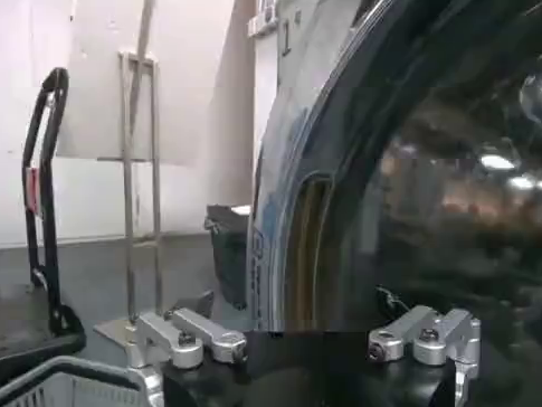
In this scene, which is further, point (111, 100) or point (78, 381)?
point (111, 100)

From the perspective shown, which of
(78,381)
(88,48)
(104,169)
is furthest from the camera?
(104,169)

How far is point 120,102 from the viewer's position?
1261 mm

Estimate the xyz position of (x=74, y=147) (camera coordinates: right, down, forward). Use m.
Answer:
(-0.643, -0.184, 1.200)

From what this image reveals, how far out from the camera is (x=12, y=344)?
86.9 cm

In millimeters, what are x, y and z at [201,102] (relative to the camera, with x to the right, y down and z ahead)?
(-281, -411, 1496)

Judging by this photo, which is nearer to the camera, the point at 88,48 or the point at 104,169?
the point at 88,48

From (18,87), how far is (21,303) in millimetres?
1846

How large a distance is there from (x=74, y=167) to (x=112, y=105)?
1467 mm

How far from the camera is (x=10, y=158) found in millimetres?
2371

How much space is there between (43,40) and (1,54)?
10.03 inches

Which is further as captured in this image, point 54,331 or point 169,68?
point 169,68

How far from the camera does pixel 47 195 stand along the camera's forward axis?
87.7cm

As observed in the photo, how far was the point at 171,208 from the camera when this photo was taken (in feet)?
9.02

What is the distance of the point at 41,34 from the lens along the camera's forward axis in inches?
94.55

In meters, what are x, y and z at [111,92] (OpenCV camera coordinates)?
(-0.536, -0.372, 1.233)

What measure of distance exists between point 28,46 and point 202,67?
1649 millimetres

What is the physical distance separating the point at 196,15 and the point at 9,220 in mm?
1926

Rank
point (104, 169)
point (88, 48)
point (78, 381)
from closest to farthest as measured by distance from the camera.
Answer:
1. point (78, 381)
2. point (88, 48)
3. point (104, 169)

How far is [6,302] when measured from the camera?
1.12 m

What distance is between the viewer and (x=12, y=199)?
238.8 cm

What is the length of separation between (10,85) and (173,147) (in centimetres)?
164.6

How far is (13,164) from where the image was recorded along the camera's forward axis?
2382 millimetres
